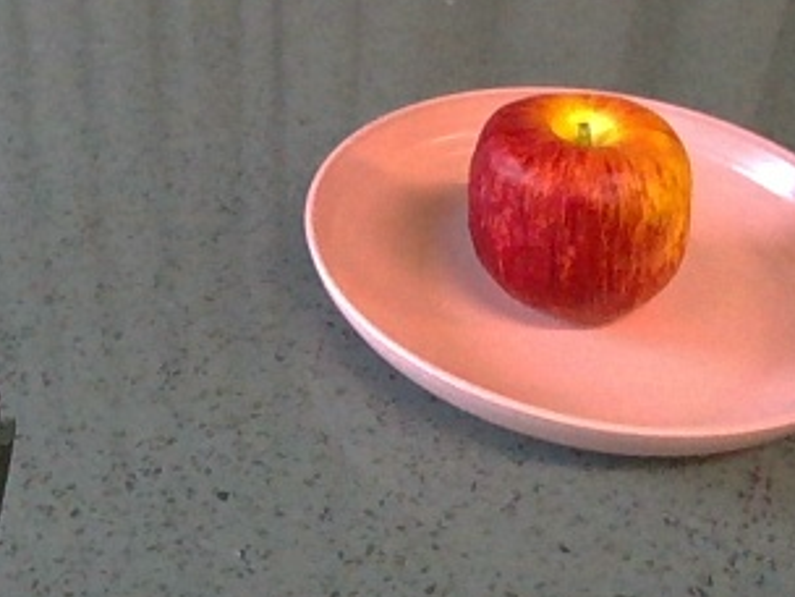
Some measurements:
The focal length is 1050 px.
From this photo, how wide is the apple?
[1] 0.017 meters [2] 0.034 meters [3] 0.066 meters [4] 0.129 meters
[3]
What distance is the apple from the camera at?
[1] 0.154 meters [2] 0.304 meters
[2]
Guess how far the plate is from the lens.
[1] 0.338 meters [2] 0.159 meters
[1]
